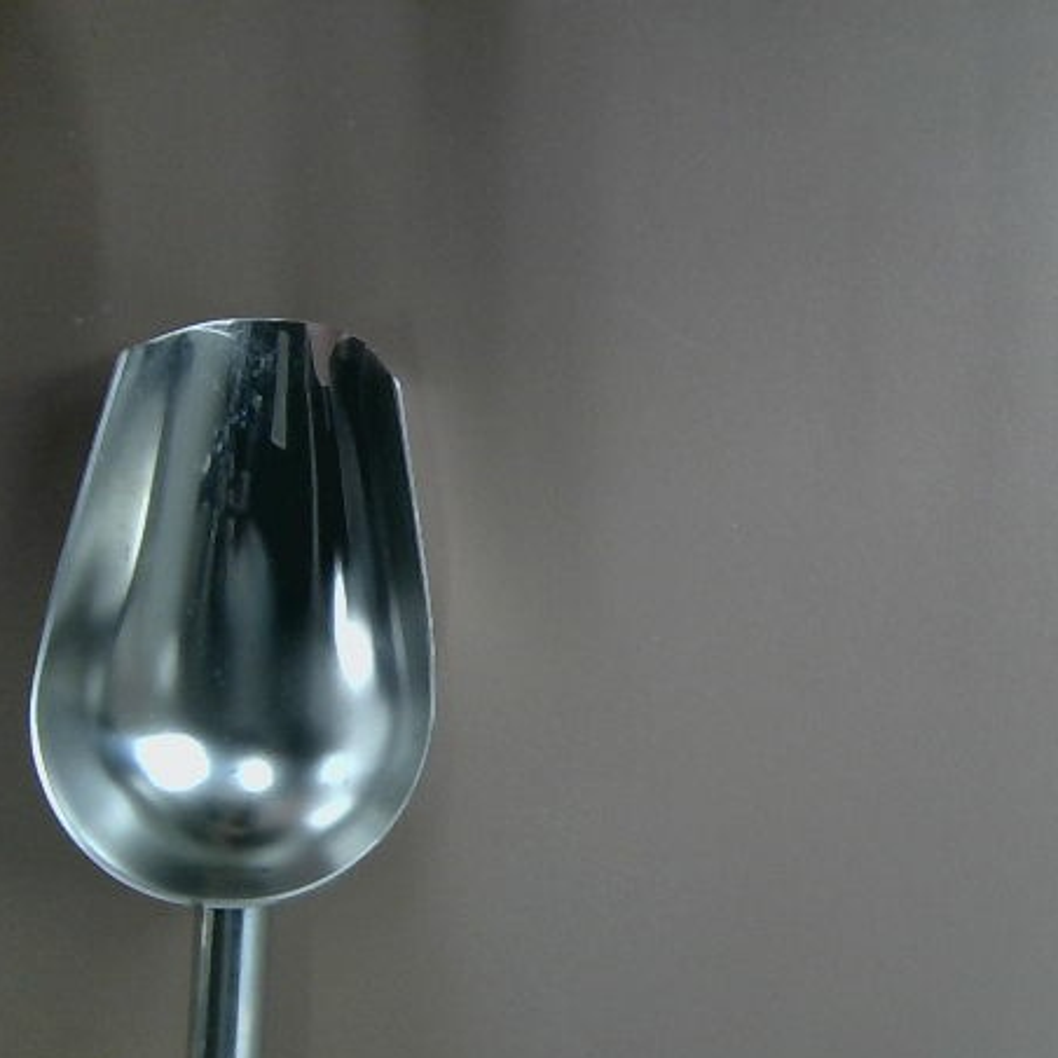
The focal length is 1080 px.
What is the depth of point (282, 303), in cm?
28.9
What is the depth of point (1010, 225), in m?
0.301
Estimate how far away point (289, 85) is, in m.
0.280
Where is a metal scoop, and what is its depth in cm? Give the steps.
Position in the image: (230, 696)
Edges: (36, 680), (422, 757)
Size in the image = √((422 − 36)² + (757 − 680)²) = 394 px
Real size ≈ 9.5 cm
Distance from the camera = focal length × real size / size in the image = 1080 × 9.5 / 394 = 26.0 cm
